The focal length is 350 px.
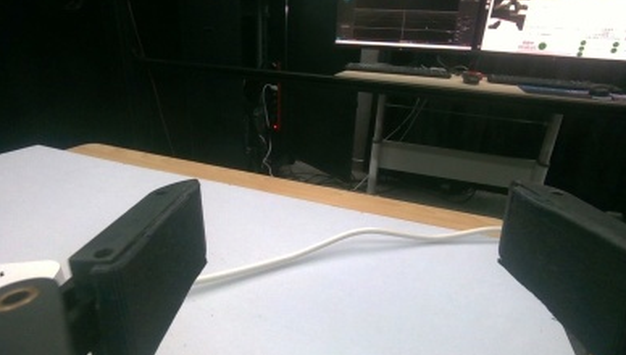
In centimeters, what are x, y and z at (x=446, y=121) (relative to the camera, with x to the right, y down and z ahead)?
(80.9, -33.8, 212.1)

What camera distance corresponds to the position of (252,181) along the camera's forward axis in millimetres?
562

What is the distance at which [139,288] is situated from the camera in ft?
0.213

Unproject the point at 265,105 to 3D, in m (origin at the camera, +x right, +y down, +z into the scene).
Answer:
(-0.285, -0.431, 2.096)

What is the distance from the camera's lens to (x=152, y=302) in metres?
0.070

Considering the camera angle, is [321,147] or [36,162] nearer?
[36,162]

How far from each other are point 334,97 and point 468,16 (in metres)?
0.860

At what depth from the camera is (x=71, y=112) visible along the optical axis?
1.283m

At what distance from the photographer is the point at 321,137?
7.429 ft

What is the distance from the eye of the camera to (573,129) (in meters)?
1.985

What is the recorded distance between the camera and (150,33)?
148.4 cm

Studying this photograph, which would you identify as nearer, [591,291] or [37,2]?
[591,291]

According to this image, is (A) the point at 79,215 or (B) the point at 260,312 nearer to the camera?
(B) the point at 260,312

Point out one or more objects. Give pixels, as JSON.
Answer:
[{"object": "cord", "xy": [329, 242]}]

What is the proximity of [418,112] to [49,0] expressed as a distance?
1.860 metres

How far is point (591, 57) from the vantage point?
1.347m

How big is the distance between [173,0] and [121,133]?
0.596 metres

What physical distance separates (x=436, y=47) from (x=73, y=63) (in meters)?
1.471
